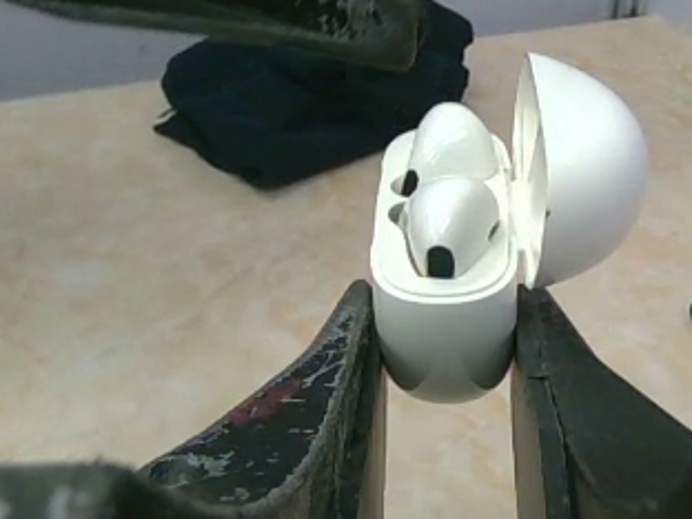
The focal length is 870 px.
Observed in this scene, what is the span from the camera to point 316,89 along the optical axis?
63.2 centimetres

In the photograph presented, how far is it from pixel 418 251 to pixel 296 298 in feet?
1.295

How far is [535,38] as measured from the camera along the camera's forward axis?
81.7 centimetres

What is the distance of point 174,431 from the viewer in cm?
43.2

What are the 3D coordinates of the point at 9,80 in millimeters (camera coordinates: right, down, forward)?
(-277, -150, 764)

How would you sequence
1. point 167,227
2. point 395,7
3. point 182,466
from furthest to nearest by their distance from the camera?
point 167,227
point 395,7
point 182,466

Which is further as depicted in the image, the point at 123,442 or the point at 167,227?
the point at 167,227

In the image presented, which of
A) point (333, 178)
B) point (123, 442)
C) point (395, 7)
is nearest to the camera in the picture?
point (395, 7)

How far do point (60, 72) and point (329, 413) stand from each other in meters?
0.738

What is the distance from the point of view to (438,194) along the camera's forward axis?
117mm

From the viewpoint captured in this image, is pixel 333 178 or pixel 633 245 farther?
pixel 333 178

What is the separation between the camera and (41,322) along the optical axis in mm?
496

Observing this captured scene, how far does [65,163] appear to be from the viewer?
62.8 cm

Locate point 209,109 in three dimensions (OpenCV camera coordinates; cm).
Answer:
(-9.3, -10.5, 62.2)

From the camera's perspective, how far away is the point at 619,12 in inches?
36.27

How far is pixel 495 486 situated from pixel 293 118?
0.318m

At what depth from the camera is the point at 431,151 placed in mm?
128

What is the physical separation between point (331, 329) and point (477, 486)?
0.294m

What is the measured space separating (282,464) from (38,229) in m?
0.518

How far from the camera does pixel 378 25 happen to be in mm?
155

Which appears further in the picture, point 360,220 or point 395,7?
point 360,220

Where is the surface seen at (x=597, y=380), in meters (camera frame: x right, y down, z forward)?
(0.029, 0.014, 0.099)

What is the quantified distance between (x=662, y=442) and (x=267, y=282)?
444 mm
